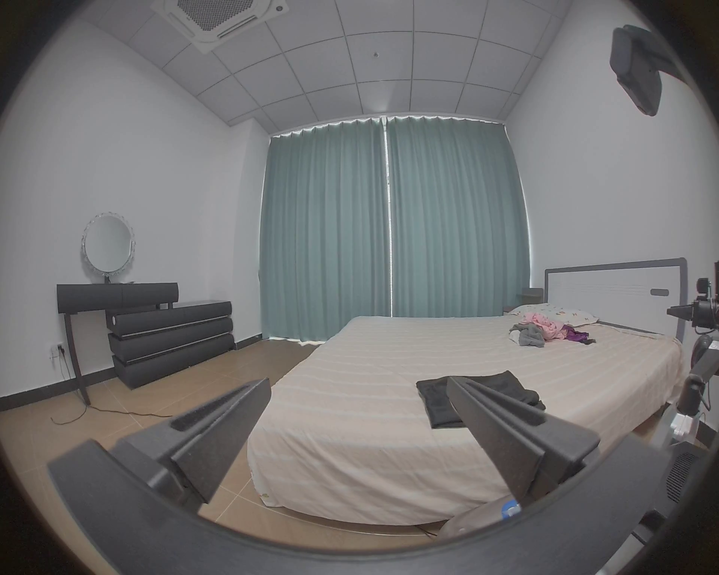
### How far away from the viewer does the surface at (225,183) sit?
6.2ft

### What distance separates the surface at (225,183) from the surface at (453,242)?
8.9ft

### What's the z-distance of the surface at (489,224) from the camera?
6.2ft

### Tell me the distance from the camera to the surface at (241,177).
6.2ft

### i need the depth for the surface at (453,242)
6.4ft

